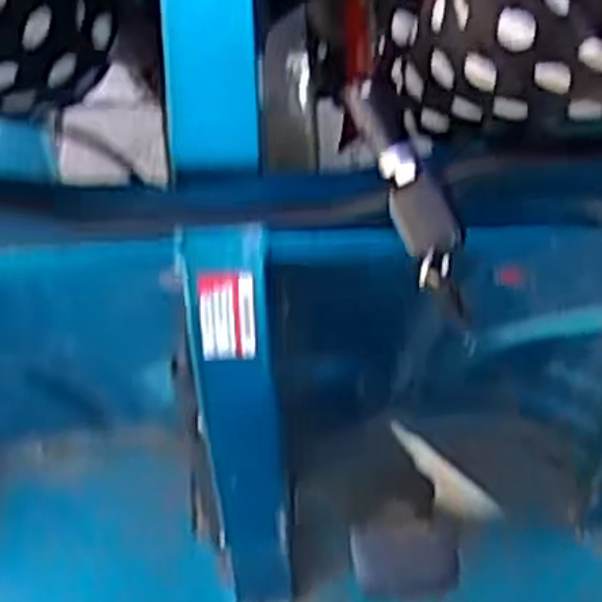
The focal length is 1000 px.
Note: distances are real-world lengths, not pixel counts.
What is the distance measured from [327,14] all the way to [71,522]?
487 mm

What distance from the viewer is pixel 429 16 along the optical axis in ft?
1.484

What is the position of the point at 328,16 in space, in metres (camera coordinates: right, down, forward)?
(0.024, -0.244, 0.844)

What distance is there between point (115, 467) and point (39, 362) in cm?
16.7

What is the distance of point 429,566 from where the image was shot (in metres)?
0.799

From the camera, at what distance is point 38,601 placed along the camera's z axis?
2.922ft

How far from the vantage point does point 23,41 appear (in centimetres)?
48.0

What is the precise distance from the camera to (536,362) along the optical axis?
0.826 meters

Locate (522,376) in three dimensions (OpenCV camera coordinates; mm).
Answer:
(192, 65, 851)

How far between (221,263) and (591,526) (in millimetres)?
479

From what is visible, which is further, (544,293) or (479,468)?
(479,468)

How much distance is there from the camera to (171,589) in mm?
903

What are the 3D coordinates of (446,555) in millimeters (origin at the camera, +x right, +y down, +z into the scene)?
(117, 200, 798)

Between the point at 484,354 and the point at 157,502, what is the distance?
33.3 cm

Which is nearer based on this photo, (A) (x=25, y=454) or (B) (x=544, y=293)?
(B) (x=544, y=293)

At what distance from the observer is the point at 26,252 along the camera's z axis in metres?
0.592

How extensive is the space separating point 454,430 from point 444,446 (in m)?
0.021

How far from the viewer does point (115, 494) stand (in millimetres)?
928

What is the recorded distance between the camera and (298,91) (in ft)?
3.388

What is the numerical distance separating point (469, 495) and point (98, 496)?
333mm
